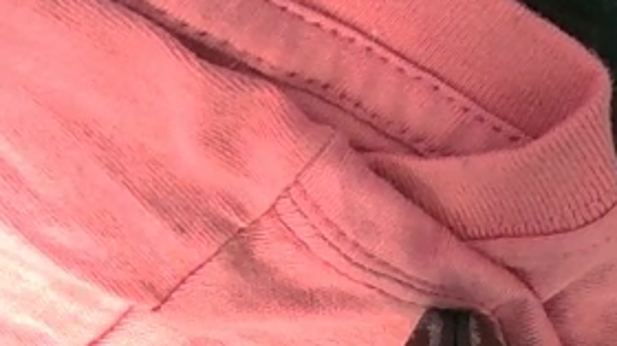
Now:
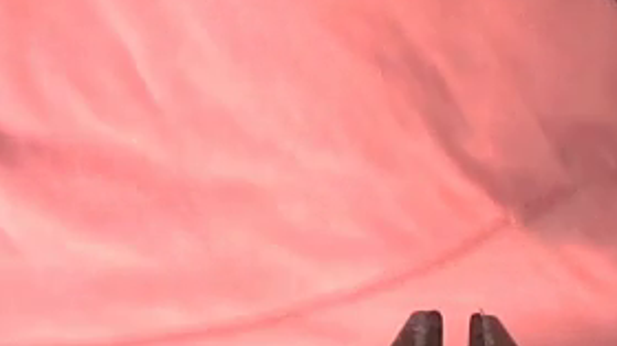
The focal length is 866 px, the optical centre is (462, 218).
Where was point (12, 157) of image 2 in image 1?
out of view
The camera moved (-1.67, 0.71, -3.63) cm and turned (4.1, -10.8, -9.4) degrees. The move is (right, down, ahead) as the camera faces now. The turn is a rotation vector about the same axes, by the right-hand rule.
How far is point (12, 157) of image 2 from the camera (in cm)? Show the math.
In image 1: out of view, so can't triangulate
Estimated depth ≈ 19.3 cm
